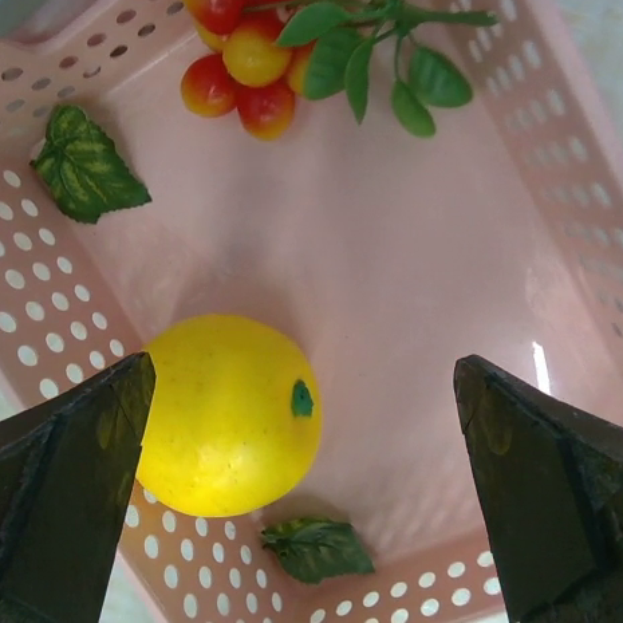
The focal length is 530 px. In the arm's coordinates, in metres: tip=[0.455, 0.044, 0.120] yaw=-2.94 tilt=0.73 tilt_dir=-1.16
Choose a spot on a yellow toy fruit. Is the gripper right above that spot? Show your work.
Yellow toy fruit: at (233, 428)
Spot straight below the gripper: (344, 313)
Error right in the image ≈ -0.031 m
Error up in the image ≈ -0.029 m
Image right, in the arm's axes = (cos(yaw), sin(yaw)) = (cos(-2.94), sin(-2.94)) = (-0.980, -0.200)
Image up, in the arm's axes = (-sin(yaw), cos(yaw)) = (0.200, -0.980)
Move = error right * image right + error up * image up = -0.031 * (-0.980, -0.200) + (-0.029) * (0.200, -0.980) = (0.025, 0.035) m
Target = tip + move = (0.455, 0.044) + (0.025, 0.035) = (0.480, 0.079) m
Length of the move = sqrt(0.025^2 + 0.035^2) = 0.043 m
Lined up (within 0.02 m)? 0.043 >= 0.02, so no
